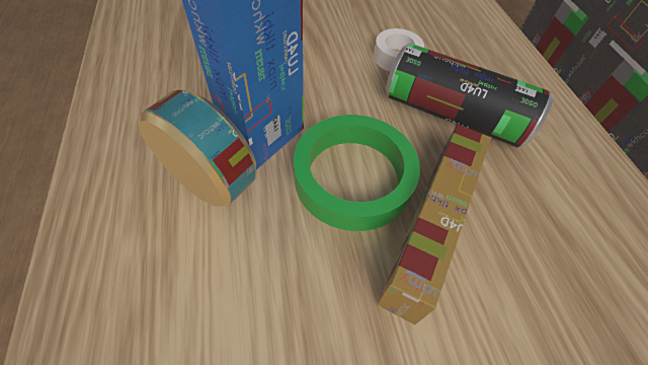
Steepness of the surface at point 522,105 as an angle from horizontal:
35°
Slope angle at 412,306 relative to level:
90°
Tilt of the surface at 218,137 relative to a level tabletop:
39°
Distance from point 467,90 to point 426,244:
152 millimeters
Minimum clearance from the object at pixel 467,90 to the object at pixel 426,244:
33 millimeters
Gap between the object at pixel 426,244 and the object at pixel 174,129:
114 millimeters
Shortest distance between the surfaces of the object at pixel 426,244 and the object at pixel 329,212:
8 millimeters
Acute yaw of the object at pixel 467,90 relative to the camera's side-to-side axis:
28°
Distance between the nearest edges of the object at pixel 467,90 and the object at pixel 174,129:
150 millimeters
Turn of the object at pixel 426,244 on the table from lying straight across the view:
63°
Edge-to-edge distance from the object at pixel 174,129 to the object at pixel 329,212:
30 millimeters
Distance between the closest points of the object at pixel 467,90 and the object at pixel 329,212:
39 millimeters
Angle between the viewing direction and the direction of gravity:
33°
